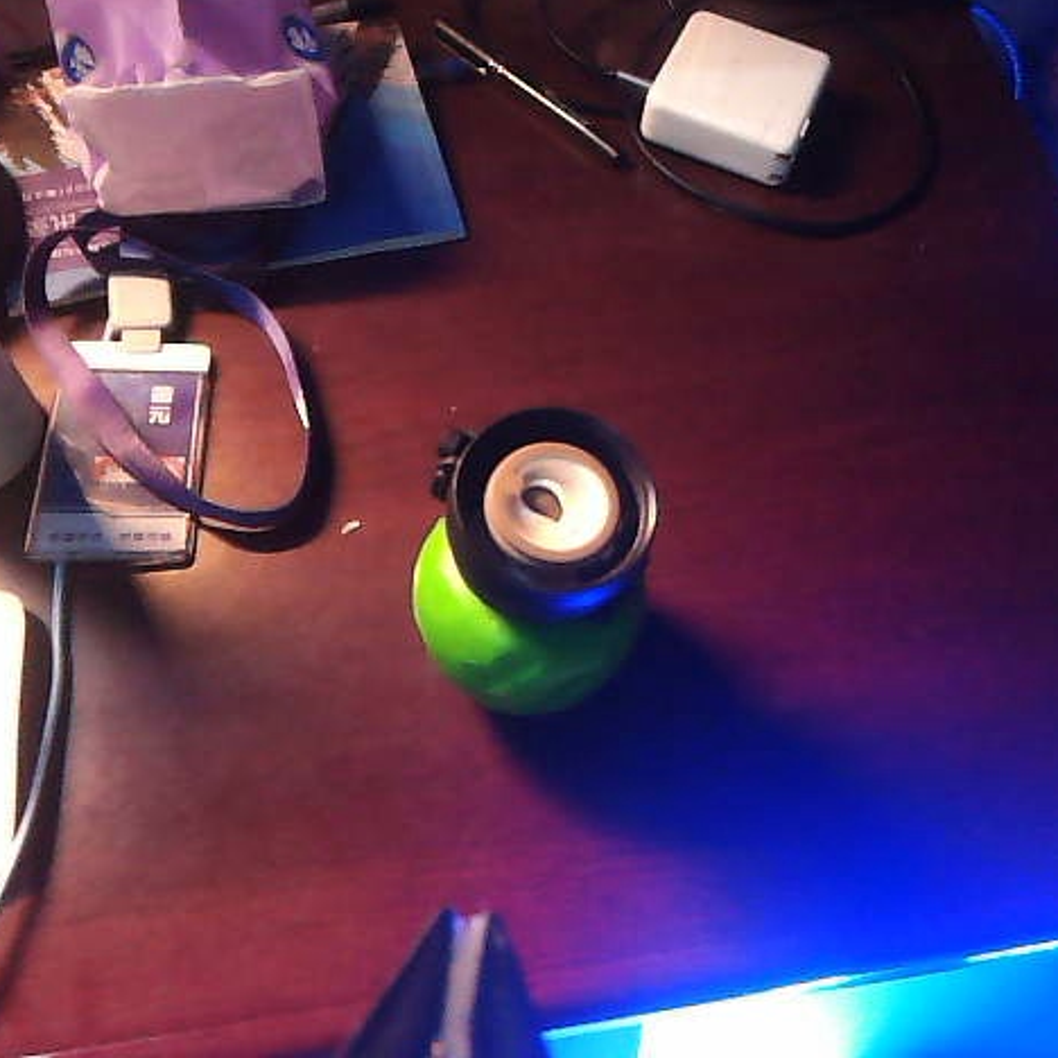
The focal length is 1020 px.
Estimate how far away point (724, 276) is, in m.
0.50
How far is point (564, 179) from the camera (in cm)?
52.7
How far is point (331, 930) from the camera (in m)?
0.34
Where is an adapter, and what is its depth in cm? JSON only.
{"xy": [735, 91], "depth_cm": 52.1}
